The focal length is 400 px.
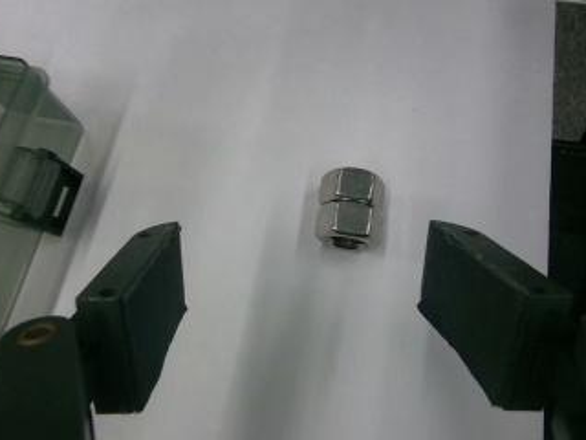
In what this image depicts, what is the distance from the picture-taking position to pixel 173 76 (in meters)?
0.178

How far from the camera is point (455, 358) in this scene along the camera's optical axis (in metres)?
0.142

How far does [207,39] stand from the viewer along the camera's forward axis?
0.185 metres

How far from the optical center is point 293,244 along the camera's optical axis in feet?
0.505

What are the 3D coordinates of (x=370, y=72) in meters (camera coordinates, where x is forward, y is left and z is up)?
(0.178, -0.034, 0.065)

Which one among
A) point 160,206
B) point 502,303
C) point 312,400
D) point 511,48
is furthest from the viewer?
point 511,48

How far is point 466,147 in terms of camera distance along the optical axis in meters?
0.167

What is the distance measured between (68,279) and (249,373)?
3.13 inches

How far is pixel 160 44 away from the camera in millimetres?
184

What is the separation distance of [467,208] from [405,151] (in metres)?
0.033

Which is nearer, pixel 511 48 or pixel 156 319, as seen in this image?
pixel 156 319

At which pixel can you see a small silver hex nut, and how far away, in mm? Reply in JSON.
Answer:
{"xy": [350, 209], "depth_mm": 136}

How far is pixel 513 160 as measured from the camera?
16.5 cm

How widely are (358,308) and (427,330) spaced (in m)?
0.026

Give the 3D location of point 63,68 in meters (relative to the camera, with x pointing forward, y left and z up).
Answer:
(0.181, 0.109, 0.071)

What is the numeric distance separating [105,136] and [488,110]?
165 mm

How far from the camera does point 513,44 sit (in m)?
0.182

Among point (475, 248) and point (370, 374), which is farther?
point (370, 374)
